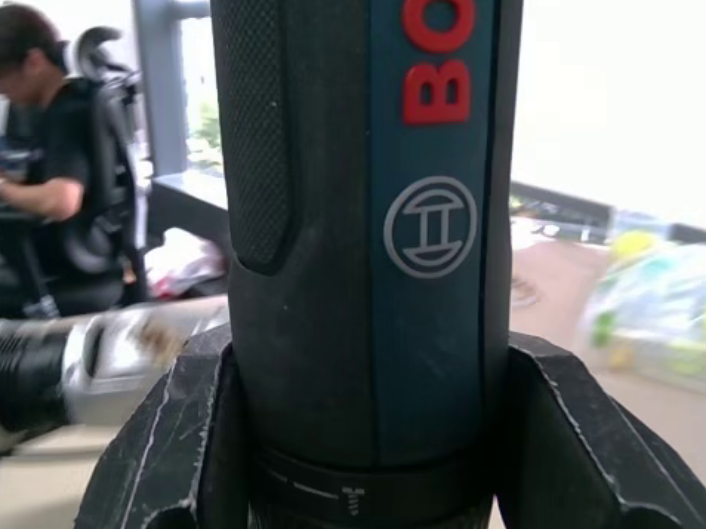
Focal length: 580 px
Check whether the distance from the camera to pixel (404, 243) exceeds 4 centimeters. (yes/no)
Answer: yes
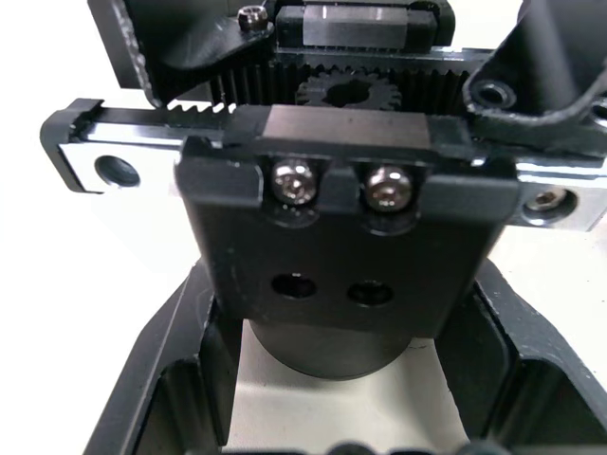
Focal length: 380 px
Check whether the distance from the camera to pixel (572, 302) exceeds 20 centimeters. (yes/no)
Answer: no
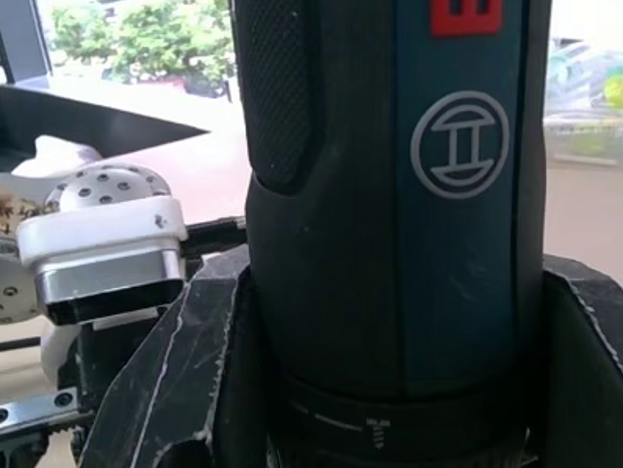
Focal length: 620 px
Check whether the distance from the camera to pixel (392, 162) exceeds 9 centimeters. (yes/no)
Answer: no
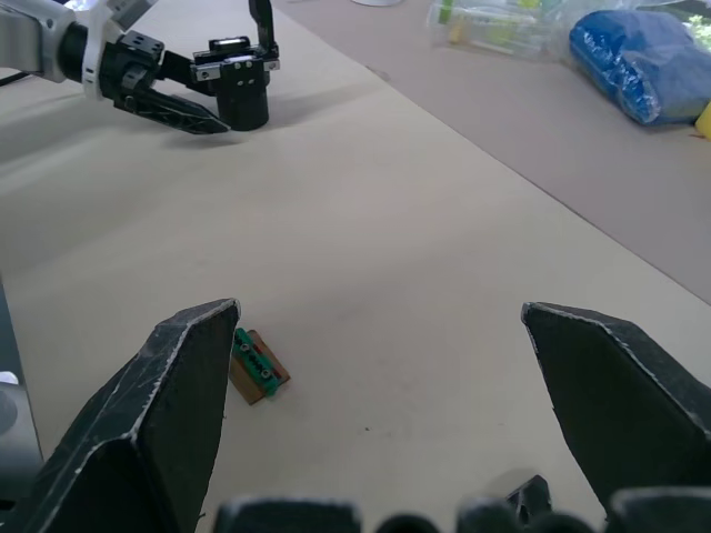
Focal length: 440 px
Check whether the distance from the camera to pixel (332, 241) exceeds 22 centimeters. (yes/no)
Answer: yes
